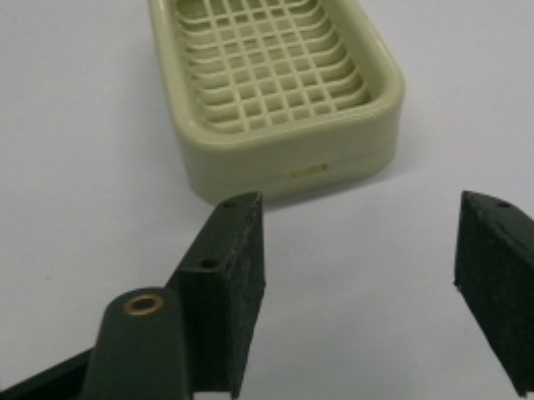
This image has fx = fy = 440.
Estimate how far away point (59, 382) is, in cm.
6.4
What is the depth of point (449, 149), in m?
0.186
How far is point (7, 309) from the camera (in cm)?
14.5
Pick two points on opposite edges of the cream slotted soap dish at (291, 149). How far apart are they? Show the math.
Real span ≈ 8.4 cm
Edges: (167, 93), (383, 44)
Span in the image = √((383 − 167)² + (93 − 44)²) = 221 px
